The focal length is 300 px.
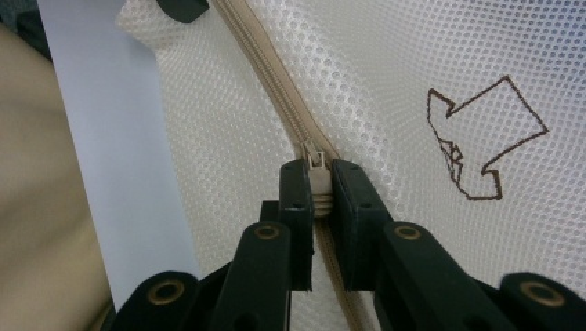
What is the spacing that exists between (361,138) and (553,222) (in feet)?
0.38

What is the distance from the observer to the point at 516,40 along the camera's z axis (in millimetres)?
161

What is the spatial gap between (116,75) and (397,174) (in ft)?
0.53

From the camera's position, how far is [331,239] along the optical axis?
0.305ft

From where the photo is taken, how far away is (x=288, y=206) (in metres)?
0.07

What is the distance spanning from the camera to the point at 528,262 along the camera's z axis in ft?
0.48

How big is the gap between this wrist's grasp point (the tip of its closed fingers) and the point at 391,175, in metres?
0.03

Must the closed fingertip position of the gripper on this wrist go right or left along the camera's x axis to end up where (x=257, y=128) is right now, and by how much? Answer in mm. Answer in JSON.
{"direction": "left", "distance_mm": 23}

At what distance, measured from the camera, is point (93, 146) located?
160mm

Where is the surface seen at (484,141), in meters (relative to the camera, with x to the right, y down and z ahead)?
(0.102, -0.013, 0.159)

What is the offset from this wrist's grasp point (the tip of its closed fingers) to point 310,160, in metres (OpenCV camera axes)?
(-0.003, -0.008, -0.018)

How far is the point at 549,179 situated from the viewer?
14.9cm

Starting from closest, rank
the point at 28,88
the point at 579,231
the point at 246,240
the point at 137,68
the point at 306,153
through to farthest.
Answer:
the point at 246,240 < the point at 306,153 < the point at 579,231 < the point at 137,68 < the point at 28,88

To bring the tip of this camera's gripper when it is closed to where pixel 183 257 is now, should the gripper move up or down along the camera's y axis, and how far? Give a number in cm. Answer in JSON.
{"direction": "down", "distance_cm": 3.8}

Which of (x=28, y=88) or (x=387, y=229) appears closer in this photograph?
(x=387, y=229)

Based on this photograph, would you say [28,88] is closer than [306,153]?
No

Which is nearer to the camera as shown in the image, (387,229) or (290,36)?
(387,229)

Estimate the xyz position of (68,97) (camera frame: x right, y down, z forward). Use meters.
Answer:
(-0.127, -0.039, 0.169)

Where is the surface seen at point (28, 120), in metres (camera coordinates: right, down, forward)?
(-0.185, -0.031, 0.208)

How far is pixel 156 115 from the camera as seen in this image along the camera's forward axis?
16.5 centimetres

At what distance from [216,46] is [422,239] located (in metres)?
0.12

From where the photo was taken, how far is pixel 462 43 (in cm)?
16.4

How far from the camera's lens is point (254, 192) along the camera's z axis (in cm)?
11.7

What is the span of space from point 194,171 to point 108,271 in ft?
0.21

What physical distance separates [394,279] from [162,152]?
0.448 ft

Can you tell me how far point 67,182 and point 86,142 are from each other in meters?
0.07

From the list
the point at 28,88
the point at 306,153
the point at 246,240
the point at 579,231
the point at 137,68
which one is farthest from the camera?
the point at 28,88
